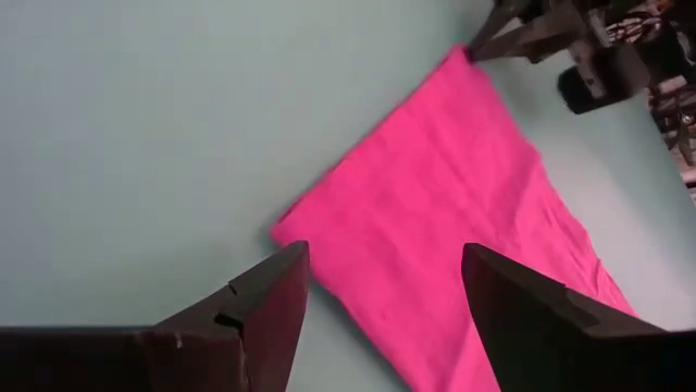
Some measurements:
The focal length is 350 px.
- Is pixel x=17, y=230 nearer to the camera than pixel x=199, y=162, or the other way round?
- pixel x=17, y=230
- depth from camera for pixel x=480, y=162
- approximately 0.260 metres
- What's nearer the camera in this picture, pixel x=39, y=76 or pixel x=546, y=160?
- pixel x=39, y=76
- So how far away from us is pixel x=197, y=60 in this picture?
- approximately 0.142 metres
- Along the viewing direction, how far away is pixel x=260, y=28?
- approximately 0.166 metres
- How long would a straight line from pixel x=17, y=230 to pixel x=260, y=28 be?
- approximately 0.124 metres
